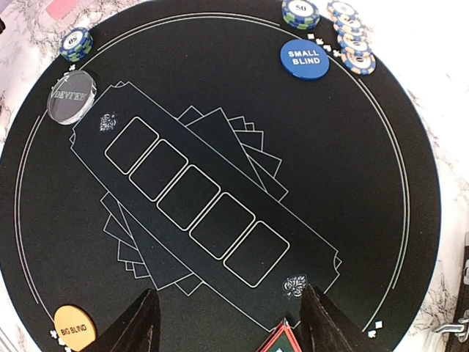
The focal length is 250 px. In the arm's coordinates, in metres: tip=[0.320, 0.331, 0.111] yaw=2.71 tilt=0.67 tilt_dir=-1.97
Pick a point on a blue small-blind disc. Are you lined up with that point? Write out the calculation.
Blue small-blind disc: at (303, 58)
Spot straight below the gripper: (233, 267)
Error right in the image ≈ 0.072 m
Error up in the image ≈ 0.186 m
Image right, in the arm's axes = (cos(yaw), sin(yaw)) = (cos(2.71), sin(2.71)) = (-0.908, 0.418)
Image up, in the arm's axes = (-sin(yaw), cos(yaw)) = (-0.418, -0.908)
Move = error right * image right + error up * image up = 0.072 * (-0.908, 0.418) + 0.186 * (-0.418, -0.908) = (-0.143, -0.139) m
New position = tip + move = (0.320, 0.331) + (-0.143, -0.139) = (0.177, 0.192) m
Distance to move = sqrt((-0.143)^2 + (-0.139)^2) = 0.199 m
Lined up (within 0.02 m)? 0.199 >= 0.02, so no
